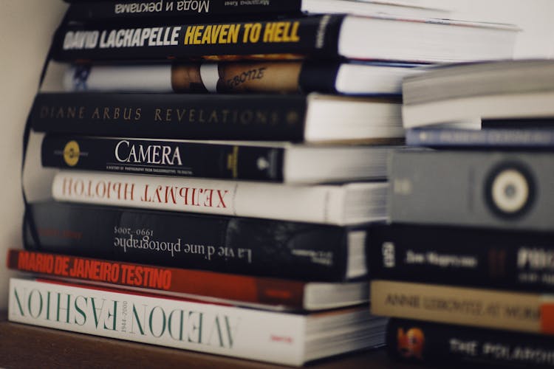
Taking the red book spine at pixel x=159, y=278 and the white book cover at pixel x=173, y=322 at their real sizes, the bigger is the white book cover.
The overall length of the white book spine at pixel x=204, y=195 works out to 29 centimeters.
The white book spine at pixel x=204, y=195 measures 3 centimeters across.
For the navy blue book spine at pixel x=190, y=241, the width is 5 centimeters.
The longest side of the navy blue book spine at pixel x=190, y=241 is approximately 32 centimeters.
